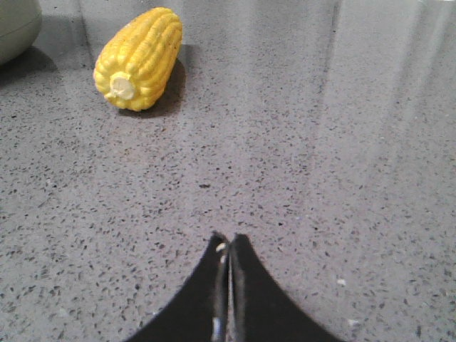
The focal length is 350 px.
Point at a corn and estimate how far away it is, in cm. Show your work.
Pixel: (135, 63)
Edges: (107, 43), (171, 68)
Apparent span = √((171 - 107)² + (68 - 43)²) = 69 px
Real span ≈ 5.1 cm
Distance from the camera = focal length · real span / apparent span = 350 · 5.1 / 69 = 25.9 cm
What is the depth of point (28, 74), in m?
0.326
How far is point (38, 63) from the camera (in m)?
0.346
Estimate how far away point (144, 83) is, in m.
0.246
